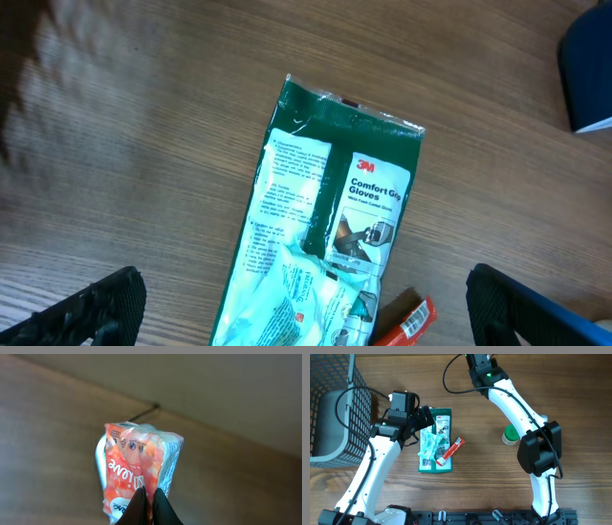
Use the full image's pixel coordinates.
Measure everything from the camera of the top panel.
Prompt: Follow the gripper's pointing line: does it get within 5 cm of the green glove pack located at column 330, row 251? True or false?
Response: false

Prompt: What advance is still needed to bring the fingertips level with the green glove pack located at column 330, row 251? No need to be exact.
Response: 13 cm

